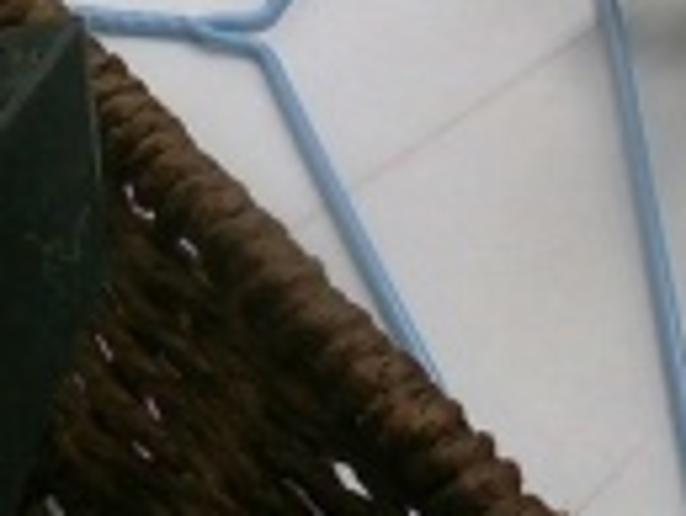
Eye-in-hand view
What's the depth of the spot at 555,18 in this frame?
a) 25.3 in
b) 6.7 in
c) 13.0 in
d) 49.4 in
c
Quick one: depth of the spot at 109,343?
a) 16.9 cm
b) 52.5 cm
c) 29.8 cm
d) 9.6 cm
a
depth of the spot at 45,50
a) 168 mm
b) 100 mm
b
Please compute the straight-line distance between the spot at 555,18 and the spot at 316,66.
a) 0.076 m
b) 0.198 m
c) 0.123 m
a
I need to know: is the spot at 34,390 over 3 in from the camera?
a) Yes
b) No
a
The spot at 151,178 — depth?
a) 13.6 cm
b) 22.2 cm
a
